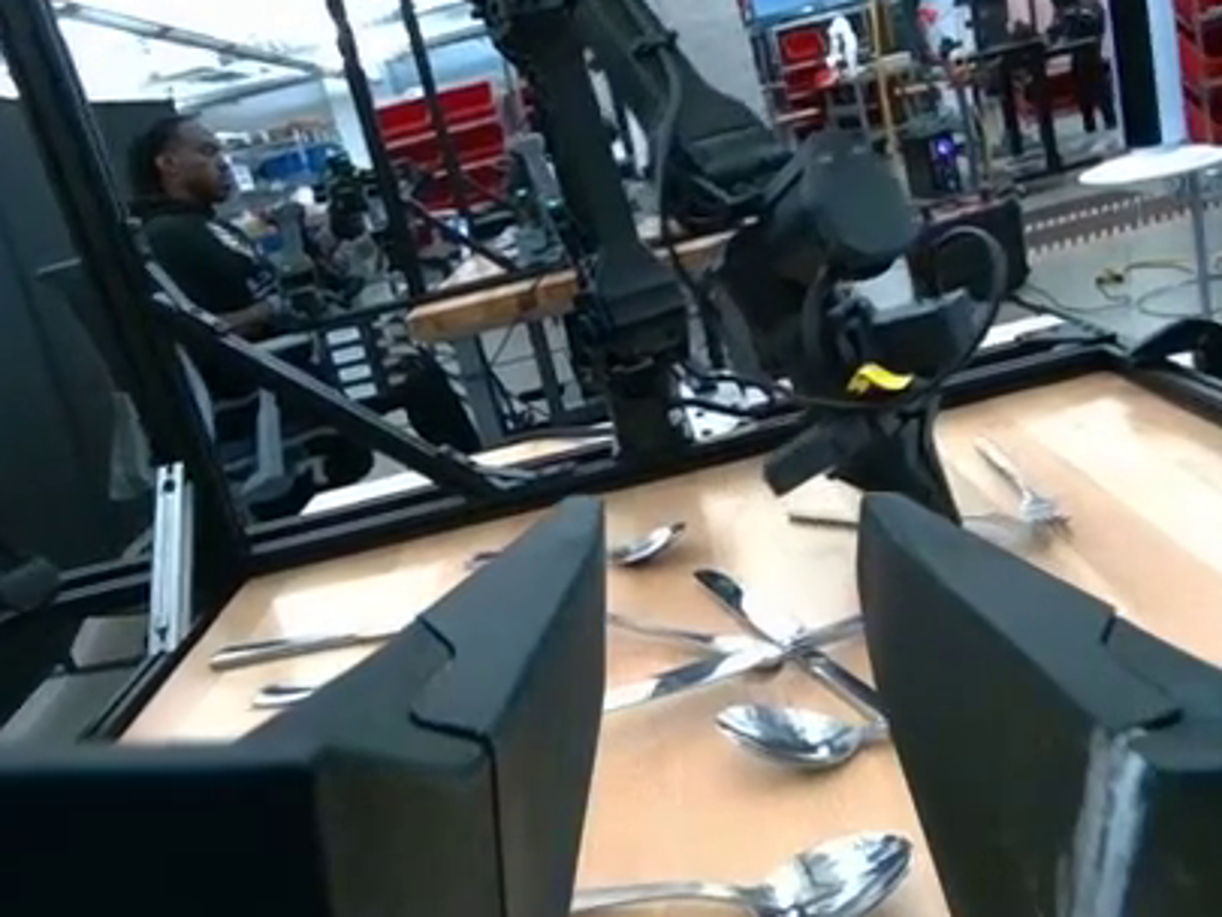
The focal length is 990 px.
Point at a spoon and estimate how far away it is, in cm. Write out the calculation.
Position in the image: (792, 734)
Endpoints: (715, 724), (861, 748)
Span in pixels = √((861 - 715)² + (748 - 724)²) = 148 px
Actual span ≈ 6.2 cm
Distance from the camera = focal length × actual span / span in pixels = 990 × 6.2 / 148 = 41.5 cm
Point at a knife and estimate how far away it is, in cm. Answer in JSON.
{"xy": [764, 619], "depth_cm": 52.6}
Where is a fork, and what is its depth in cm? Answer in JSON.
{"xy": [1042, 514], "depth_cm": 56.0}
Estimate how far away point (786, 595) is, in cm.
55.0
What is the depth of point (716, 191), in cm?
55.7
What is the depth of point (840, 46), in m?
4.966
